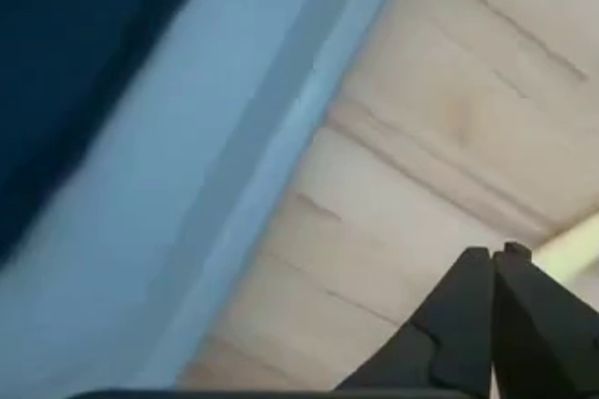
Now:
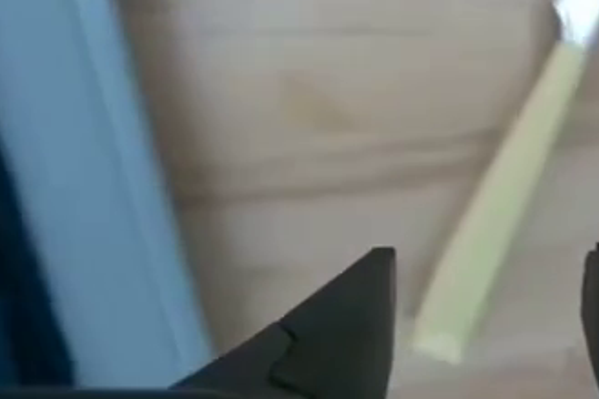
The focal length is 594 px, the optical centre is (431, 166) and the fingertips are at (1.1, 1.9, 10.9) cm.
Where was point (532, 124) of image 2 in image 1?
[592, 235]
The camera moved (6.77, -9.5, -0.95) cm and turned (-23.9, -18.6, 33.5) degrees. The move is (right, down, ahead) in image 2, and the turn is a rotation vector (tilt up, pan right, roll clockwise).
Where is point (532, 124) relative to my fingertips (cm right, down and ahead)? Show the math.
Same point in image 1: (592, 235)
Lens distortion: small
Without the rotation = (592, 235) rotated by (23.9, 18.6, -33.5) degrees = (776, -212)
Disparity in y = -212 - 124 = -336 px
Pixels from centre = -212 - 166 = -378 px
Depth = (focal length · move down - pixels from centre · move ahead) / disparity = (594 · (-9.5) - (-378) · (-0.95)) / (-336) = (-5643 - 359.1) / (-336) = -6002.1 / (-336) = 17.9 cm
Right of the camera = (x - centre x) · depth / focal length = (532 - 431) · 17.9 / 594 = 3.0 cm
Down from the camera = (y - centre y) · depth / focal length = (124 - 166) · 17.9 / 594 = -1.3 cm
From the fingertips = (right, down, depth) - fingertips = (3.0, -1.3, 17.9) - (1.1, 1.9, 10.9) = (1.9, -3.2, 7.0) cm
Between the fingers? no
